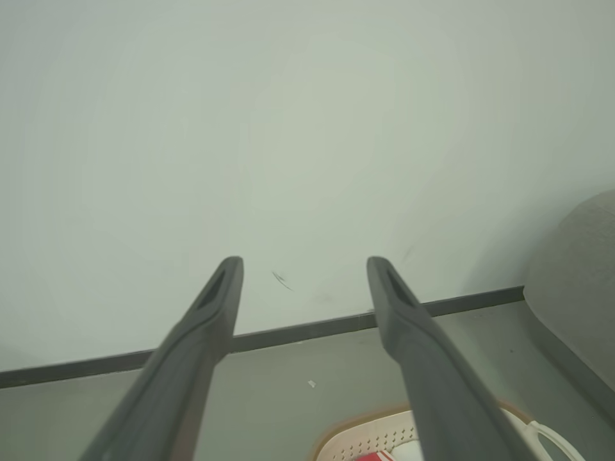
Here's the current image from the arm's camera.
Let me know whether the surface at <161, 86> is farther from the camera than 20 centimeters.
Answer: yes
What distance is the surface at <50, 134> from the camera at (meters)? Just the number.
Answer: 0.420
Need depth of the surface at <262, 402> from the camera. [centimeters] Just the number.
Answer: 56.6
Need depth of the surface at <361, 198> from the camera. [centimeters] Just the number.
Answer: 53.8
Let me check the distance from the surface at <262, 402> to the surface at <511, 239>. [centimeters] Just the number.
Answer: 58.1
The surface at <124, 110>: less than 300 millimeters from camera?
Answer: no
